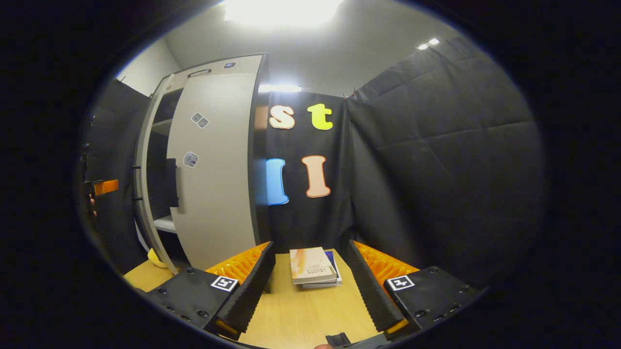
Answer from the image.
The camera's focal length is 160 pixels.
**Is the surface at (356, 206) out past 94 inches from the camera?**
No

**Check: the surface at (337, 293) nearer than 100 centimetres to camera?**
Yes

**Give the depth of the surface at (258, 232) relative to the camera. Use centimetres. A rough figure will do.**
42 centimetres

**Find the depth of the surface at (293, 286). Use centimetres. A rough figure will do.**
54 centimetres

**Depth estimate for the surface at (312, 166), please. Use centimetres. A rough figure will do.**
101 centimetres

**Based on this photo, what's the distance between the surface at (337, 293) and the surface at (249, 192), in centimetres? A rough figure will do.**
59 centimetres

